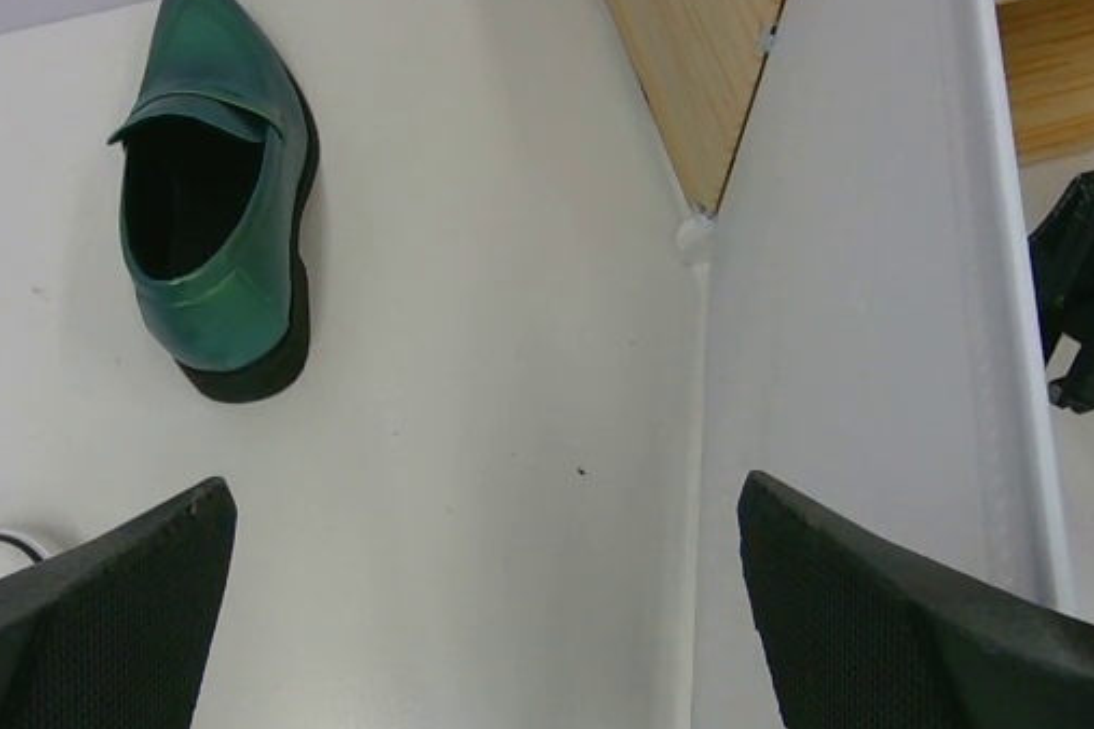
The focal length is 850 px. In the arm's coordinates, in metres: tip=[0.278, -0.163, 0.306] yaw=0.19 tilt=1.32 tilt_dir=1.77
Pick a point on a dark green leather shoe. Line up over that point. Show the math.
Dark green leather shoe: at (221, 136)
Spot straight below the gripper: (515, 679)
Error right in the image ~ -0.157 m
Error up in the image ~ 0.280 m
Image right, in the arm's axes = (cos(yaw), sin(yaw)) = (cos(0.19), sin(0.19)) = (0.982, 0.189)
Image up, in the arm's axes = (-sin(yaw), cos(yaw)) = (-0.189, 0.982)
Move = error right * image right + error up * image up = -0.157 * (0.982, 0.189) + 0.280 * (-0.189, 0.982) = (-0.207, 0.245) m
Goal = tip + move = (0.278, -0.163) + (-0.207, 0.245) = (0.071, 0.082) m
Length of the move = sqrt((-0.207)**2 + 0.245**2) = 0.321 m
Already lined up (within 0.02 m)? 0.321 >= 0.02, so no
